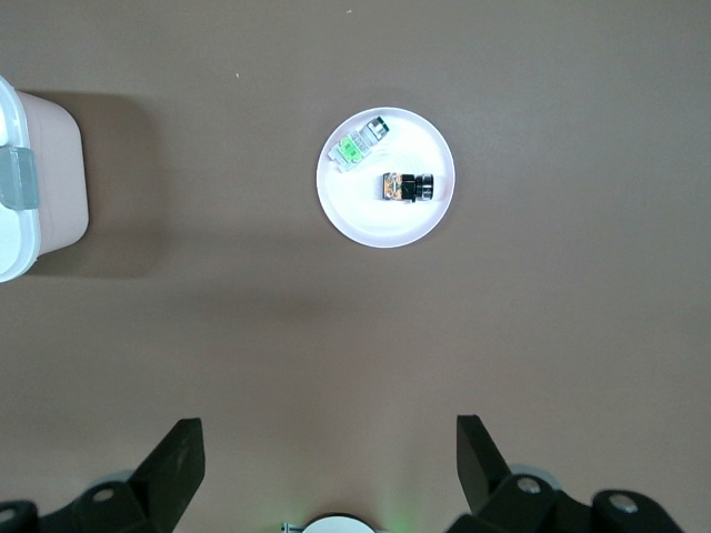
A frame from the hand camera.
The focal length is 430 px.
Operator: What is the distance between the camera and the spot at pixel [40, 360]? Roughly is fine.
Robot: Roughly 0.67 metres.
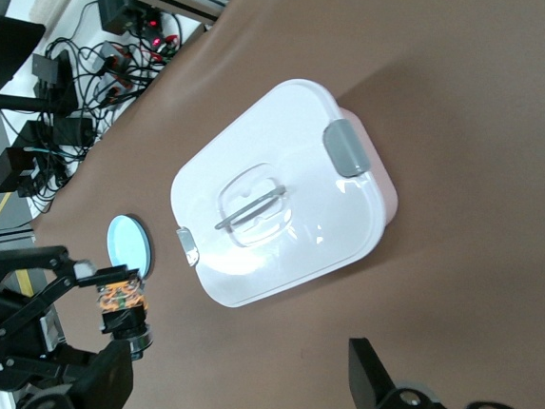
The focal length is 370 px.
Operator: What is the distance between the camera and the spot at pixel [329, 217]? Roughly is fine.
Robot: Roughly 0.44 metres.
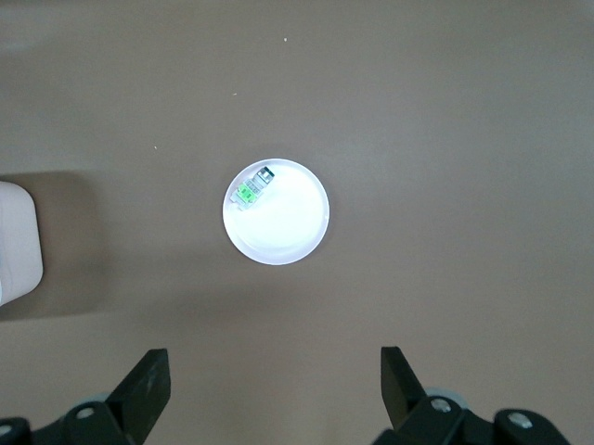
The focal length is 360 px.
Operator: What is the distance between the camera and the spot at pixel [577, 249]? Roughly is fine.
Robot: Roughly 0.66 metres.
